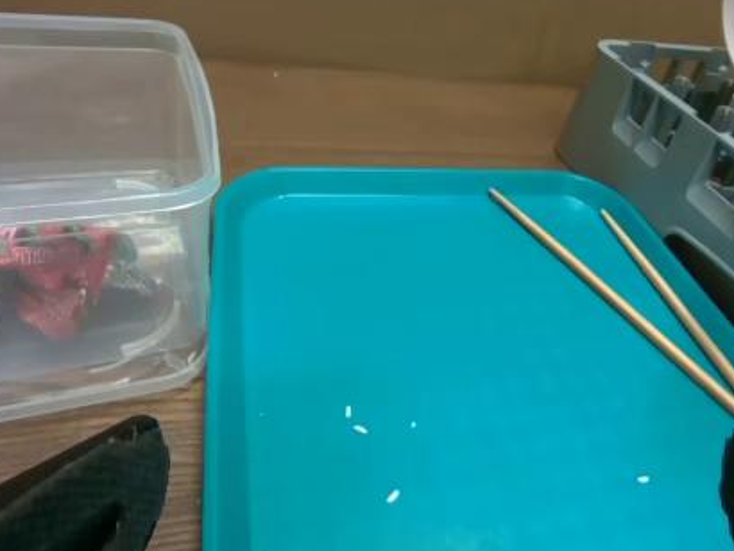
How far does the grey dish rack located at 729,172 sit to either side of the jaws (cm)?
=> right 18.5 cm
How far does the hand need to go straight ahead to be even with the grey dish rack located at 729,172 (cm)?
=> 29.1 cm
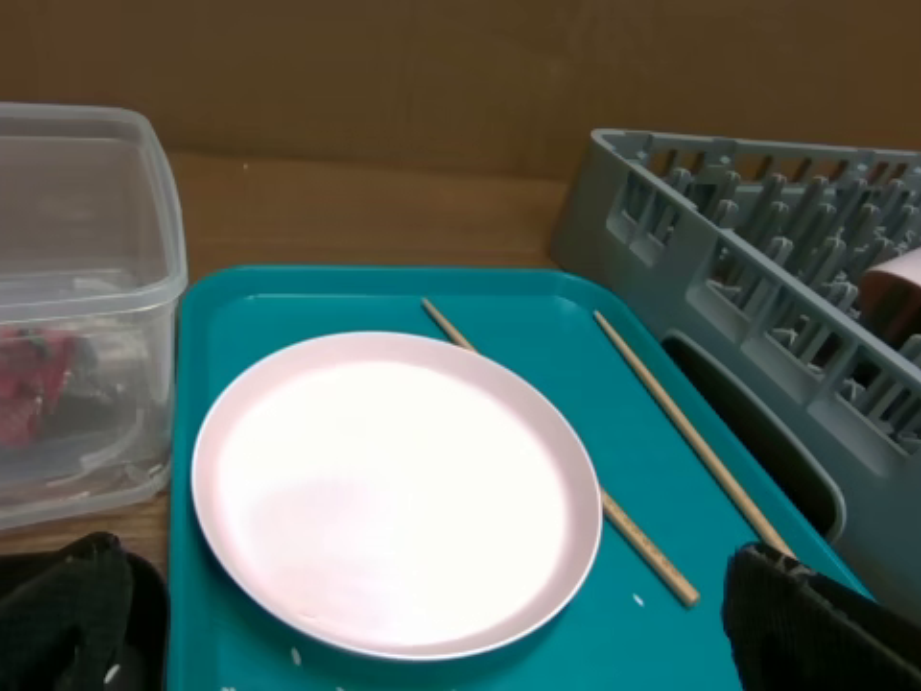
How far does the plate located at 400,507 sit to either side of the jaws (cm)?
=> left 1.3 cm
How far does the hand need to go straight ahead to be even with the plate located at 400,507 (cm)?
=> 15.4 cm
